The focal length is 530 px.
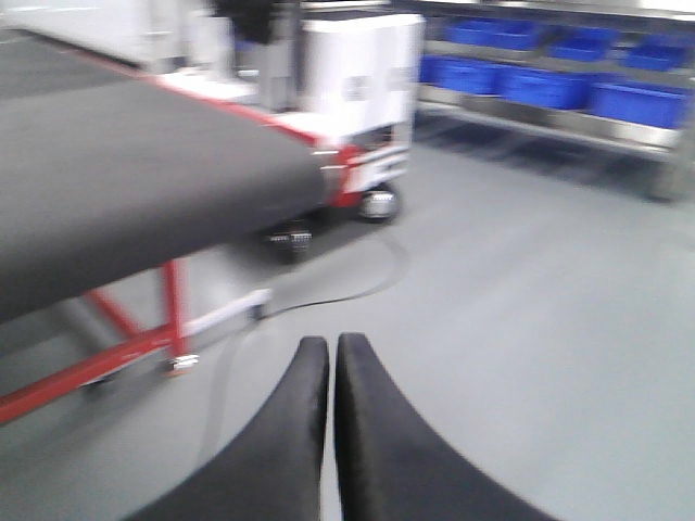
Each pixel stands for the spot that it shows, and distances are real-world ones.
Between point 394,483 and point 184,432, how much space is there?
1364mm

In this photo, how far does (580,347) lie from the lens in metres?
1.617

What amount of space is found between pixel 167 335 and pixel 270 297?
0.428m

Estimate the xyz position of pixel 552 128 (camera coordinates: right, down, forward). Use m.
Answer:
(1.098, -0.547, 2.728)

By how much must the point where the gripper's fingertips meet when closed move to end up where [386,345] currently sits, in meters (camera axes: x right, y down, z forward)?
(0.153, 0.296, 1.483)

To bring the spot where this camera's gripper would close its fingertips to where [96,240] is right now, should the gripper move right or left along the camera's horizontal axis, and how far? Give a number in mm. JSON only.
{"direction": "left", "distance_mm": 249}

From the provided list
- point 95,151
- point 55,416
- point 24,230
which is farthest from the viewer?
point 55,416

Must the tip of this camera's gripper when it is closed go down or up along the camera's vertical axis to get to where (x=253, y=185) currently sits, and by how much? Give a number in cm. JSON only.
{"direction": "up", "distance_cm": 9.8}

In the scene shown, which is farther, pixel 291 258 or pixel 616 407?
pixel 291 258

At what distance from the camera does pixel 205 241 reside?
673mm

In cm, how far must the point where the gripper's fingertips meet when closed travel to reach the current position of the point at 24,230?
49.9

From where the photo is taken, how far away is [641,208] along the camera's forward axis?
2.546 metres

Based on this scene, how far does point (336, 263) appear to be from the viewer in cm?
204.2

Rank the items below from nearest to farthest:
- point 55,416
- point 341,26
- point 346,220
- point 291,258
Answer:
point 55,416
point 341,26
point 291,258
point 346,220

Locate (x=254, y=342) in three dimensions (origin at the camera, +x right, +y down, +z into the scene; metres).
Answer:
(-0.239, 0.317, 1.605)

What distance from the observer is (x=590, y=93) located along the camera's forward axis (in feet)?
9.073

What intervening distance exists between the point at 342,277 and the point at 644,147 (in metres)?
1.587

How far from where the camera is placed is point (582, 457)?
1.260m

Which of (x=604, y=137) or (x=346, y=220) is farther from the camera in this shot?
(x=604, y=137)

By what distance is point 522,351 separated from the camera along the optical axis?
5.236ft

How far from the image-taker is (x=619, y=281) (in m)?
1.956

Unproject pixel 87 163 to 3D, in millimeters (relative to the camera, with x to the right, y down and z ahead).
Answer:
(-310, -92, 678)

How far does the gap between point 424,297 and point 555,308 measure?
0.432 metres

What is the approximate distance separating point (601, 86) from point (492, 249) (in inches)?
41.19

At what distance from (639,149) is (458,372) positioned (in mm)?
1647

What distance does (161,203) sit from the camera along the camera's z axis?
618 mm

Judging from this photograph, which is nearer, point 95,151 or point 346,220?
point 95,151
